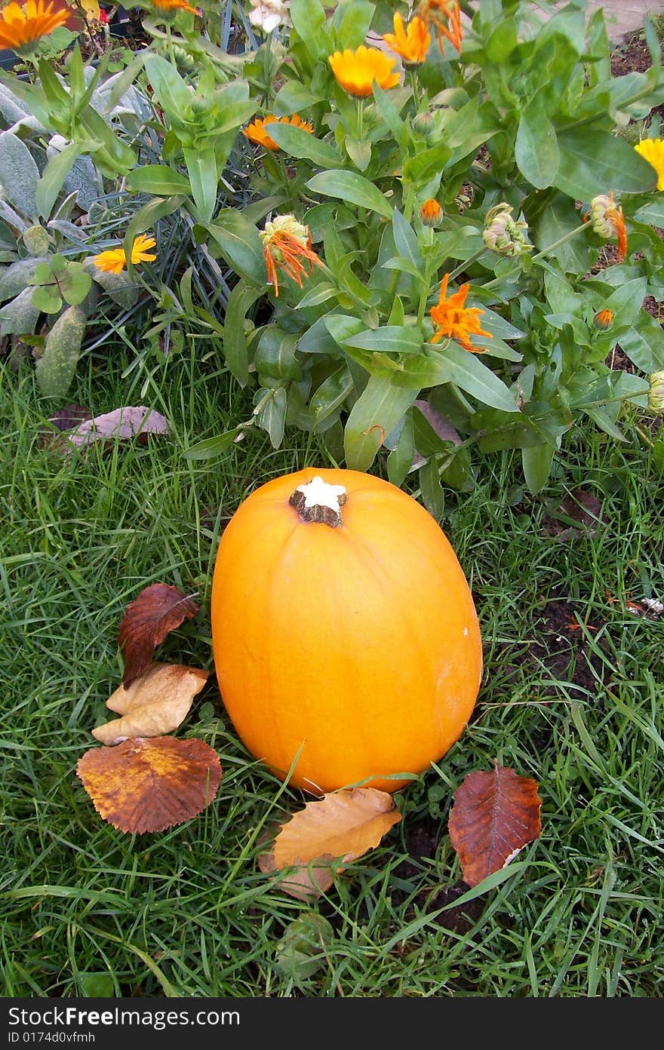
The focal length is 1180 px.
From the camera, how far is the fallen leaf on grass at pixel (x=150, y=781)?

From the viewpoint of this photo, the fallen leaf on grass at pixel (x=150, y=781) is 79.0 centimetres away.

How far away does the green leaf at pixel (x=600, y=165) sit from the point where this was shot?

The distance from the camera to the green leaf at pixel (x=600, y=165) is 88.6 centimetres.

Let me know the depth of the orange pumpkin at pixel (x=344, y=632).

The distance between the lens and the orange pumpkin at pixel (x=344, y=632) is 76.4 centimetres.

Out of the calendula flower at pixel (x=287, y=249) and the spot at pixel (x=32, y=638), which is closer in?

Comparing the calendula flower at pixel (x=287, y=249) with the spot at pixel (x=32, y=638), the nearer to the camera is the calendula flower at pixel (x=287, y=249).

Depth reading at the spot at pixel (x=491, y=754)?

The spot at pixel (x=491, y=754) is at a depth of 85.6 centimetres.

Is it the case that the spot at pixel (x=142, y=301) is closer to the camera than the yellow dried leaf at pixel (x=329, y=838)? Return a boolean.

false

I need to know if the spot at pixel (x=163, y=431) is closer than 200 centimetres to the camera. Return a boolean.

true

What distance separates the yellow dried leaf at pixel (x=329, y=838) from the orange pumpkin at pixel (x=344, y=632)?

A straight line from the yellow dried leaf at pixel (x=329, y=838) to the orange pumpkin at pixel (x=344, y=632) would be 14.0 centimetres long.

